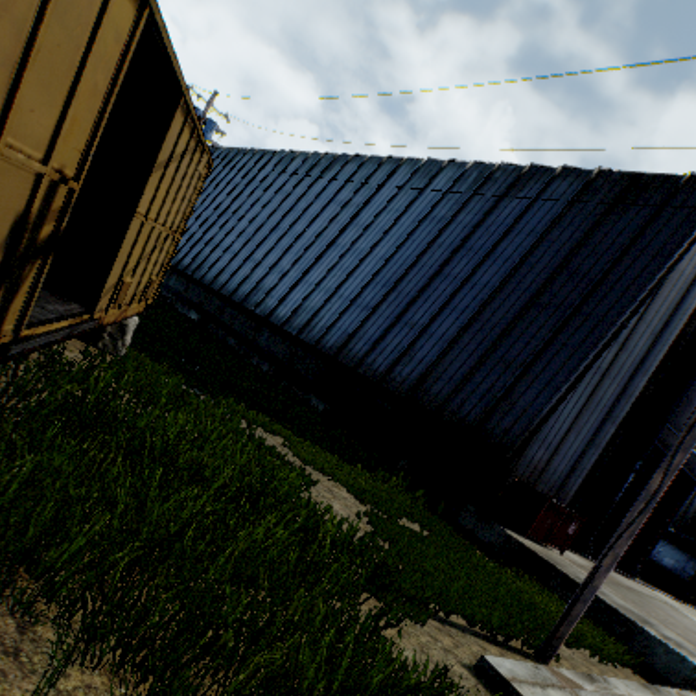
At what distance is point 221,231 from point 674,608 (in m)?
29.5

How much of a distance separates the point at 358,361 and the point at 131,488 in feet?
52.9

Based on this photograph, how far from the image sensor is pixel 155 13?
5460mm

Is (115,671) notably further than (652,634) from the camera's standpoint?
No

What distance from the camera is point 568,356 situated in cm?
1601

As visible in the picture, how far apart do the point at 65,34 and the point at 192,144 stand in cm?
608

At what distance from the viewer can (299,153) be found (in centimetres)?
3621

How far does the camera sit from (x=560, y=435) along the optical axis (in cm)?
1654

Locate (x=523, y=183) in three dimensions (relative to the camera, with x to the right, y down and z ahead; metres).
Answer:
(6.13, -5.59, 21.96)

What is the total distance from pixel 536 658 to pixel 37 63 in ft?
26.7

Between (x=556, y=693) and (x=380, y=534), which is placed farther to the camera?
(x=380, y=534)

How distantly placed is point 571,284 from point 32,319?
15178 mm

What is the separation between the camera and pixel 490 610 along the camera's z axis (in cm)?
756

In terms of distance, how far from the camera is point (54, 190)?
4.99m

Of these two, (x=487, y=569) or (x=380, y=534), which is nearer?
(x=380, y=534)

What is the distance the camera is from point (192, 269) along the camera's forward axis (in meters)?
35.1

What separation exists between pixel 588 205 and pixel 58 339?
55.9ft

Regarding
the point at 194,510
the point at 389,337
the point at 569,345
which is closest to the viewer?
the point at 194,510

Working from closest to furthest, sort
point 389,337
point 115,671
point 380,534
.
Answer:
point 115,671 < point 380,534 < point 389,337

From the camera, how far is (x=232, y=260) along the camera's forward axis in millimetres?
32496

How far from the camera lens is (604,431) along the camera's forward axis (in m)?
17.7

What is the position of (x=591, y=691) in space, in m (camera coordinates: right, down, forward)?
(3.00, 4.22, 6.80)

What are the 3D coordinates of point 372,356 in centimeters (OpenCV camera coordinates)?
(84, 41, 2064)
